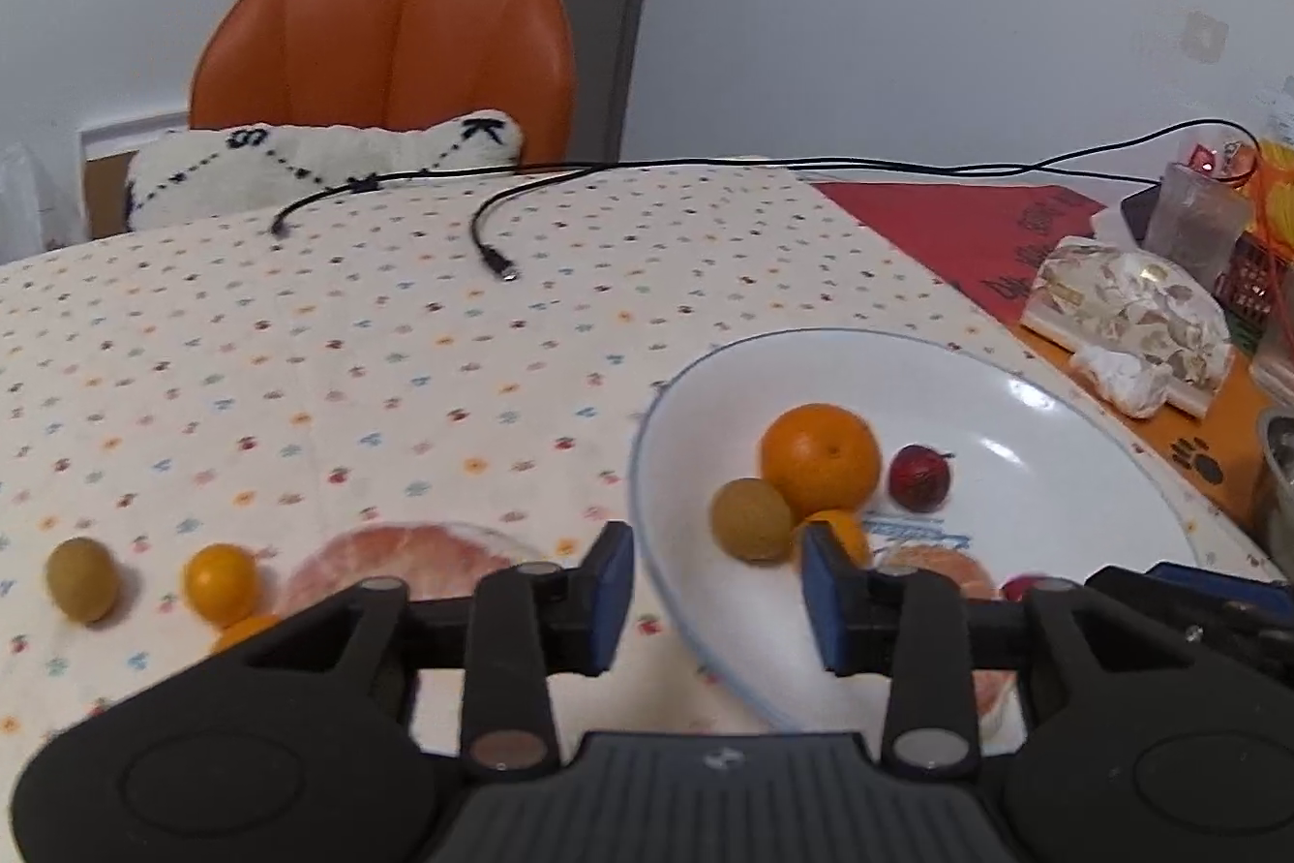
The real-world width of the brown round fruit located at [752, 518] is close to 3 cm.
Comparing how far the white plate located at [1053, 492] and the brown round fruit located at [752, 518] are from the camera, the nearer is the brown round fruit.
